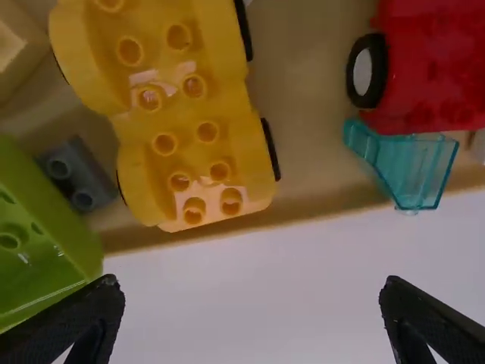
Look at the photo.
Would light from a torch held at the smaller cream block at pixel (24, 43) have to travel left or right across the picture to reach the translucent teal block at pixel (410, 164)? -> right
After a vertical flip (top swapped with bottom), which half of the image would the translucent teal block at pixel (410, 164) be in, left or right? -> right
